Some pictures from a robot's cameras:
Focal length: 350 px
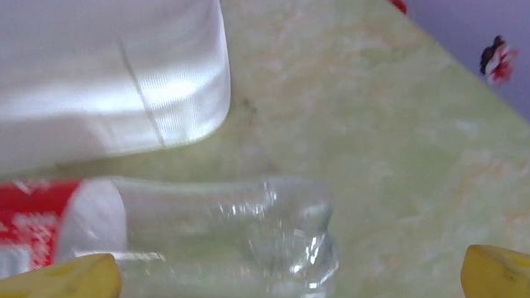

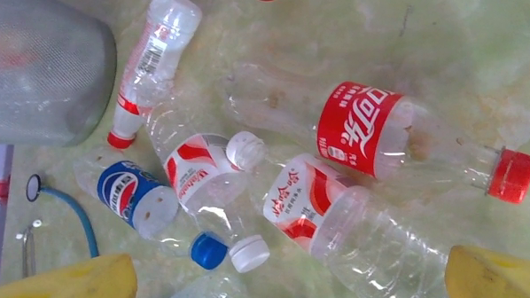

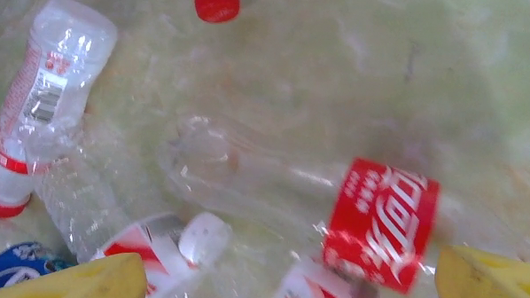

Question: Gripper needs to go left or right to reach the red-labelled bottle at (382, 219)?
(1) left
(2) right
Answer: (2)

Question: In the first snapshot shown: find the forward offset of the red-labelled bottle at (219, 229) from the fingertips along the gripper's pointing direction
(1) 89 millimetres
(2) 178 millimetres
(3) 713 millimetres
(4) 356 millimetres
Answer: (1)

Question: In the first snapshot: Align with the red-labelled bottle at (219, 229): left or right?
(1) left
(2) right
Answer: (1)

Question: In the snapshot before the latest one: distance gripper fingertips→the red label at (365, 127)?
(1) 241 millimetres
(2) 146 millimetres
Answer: (2)

